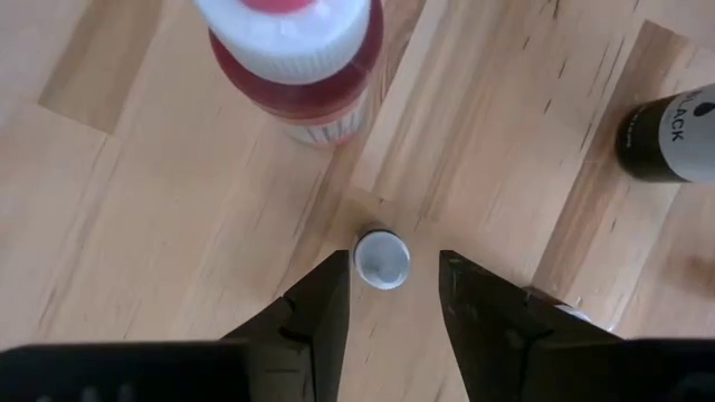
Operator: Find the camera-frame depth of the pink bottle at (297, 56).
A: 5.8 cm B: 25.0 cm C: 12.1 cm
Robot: A
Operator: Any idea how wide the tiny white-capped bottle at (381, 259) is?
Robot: 1.9 cm
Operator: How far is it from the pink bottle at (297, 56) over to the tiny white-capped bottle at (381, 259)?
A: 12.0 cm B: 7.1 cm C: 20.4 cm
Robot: B
